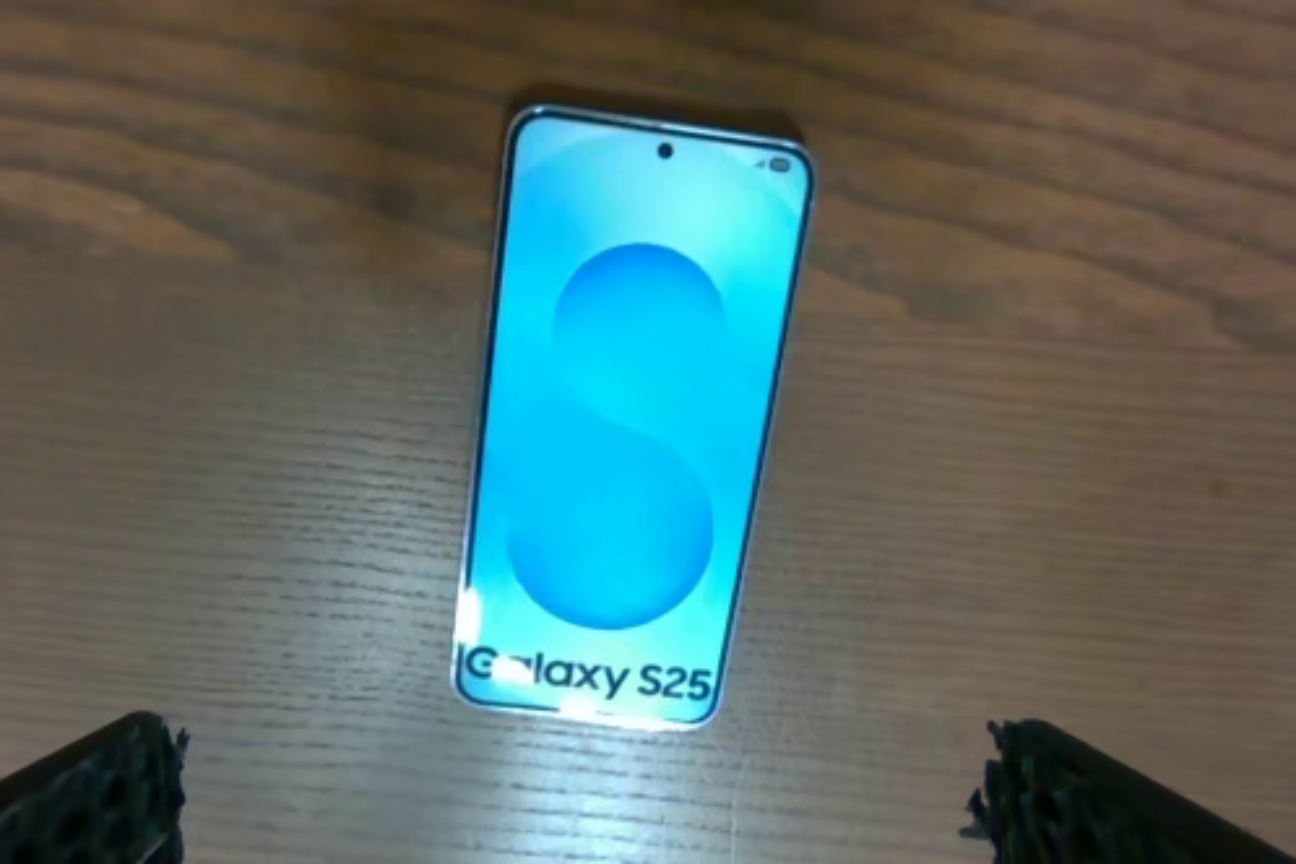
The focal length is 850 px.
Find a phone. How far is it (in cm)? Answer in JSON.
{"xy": [654, 206], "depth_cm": 18.8}
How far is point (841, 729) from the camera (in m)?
0.236
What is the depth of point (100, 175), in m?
0.188
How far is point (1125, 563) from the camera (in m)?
0.228
